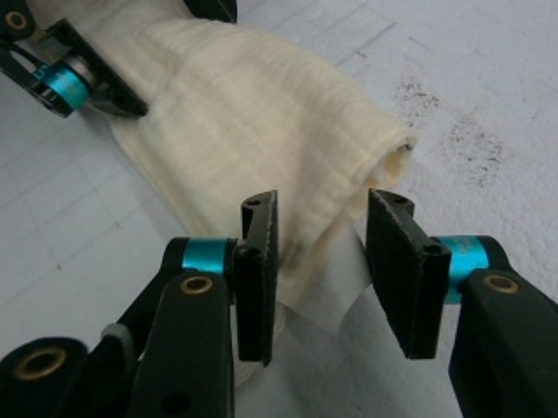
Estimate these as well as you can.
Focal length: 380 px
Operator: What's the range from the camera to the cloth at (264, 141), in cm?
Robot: About 12.1 cm
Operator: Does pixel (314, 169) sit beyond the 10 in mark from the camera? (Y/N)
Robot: N
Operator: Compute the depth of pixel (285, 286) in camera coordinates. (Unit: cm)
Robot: About 9.9 cm
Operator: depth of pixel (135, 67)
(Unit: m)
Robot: About 0.151 m
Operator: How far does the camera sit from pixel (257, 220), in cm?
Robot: About 8.2 cm
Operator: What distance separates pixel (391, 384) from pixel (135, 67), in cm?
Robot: About 14.5 cm
